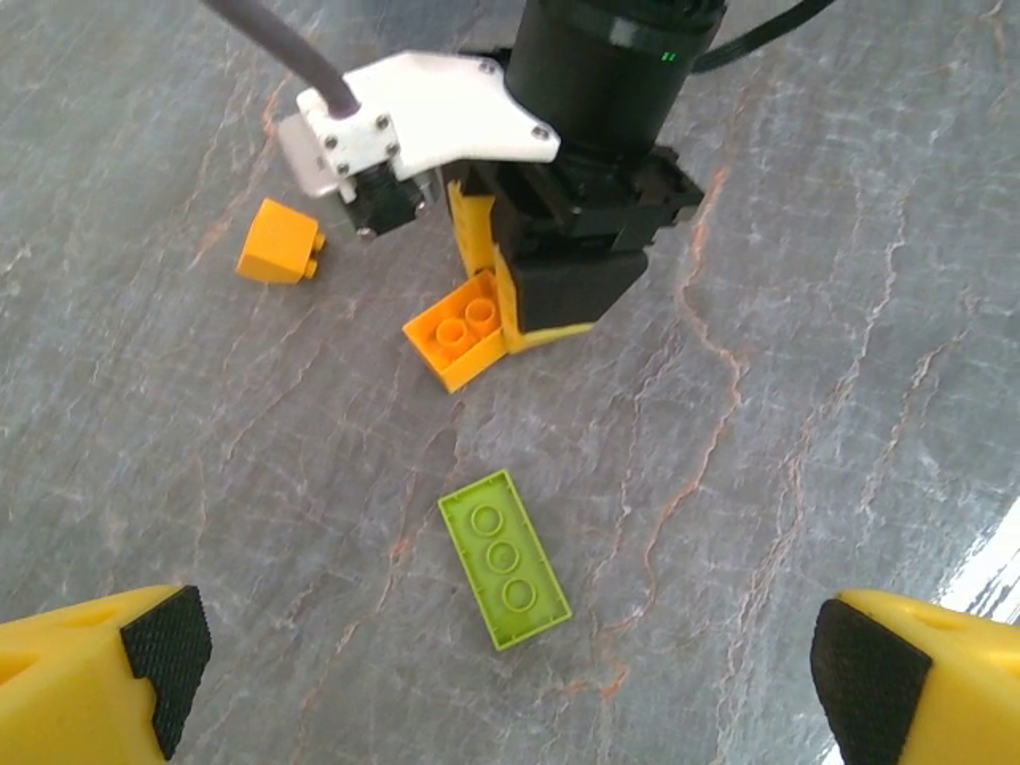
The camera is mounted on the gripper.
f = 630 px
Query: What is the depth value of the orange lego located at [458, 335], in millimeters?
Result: 279
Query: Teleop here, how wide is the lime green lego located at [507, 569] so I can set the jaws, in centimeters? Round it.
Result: 3
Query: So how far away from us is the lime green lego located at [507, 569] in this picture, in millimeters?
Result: 249
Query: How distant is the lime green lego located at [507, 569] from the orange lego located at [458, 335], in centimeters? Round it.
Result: 10
